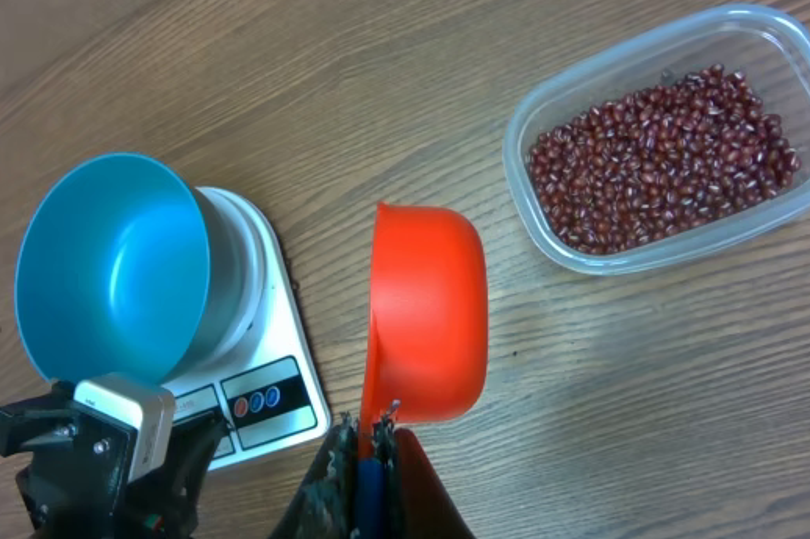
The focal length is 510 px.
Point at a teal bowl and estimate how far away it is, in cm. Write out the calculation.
Location: (127, 269)
Edges: (18, 265), (242, 269)
Size in pixels = √((242 - 18)² + (269 - 265)²) = 224 px
Physical size ≈ 16.5 cm
Distance from the camera = focal length · physical size / size in pixels = 510 · 16.5 / 224 = 37.6 cm
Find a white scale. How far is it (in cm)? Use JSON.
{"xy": [252, 381], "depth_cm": 38.0}
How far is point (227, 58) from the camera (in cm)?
45.3
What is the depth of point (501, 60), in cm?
37.3
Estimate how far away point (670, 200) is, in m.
0.28
